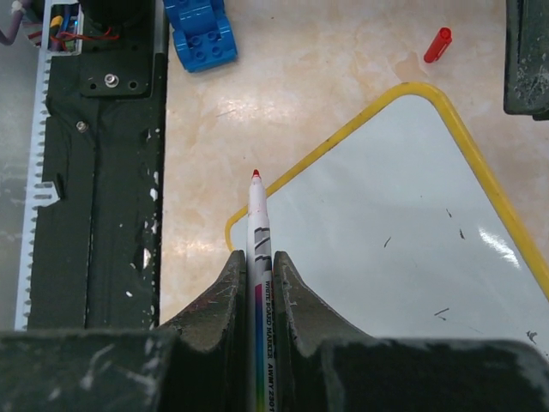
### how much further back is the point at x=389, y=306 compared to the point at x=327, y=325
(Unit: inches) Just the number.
5.1

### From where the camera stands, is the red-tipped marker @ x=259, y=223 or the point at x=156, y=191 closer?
red-tipped marker @ x=259, y=223

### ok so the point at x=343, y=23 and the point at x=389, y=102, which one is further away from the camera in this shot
point at x=343, y=23

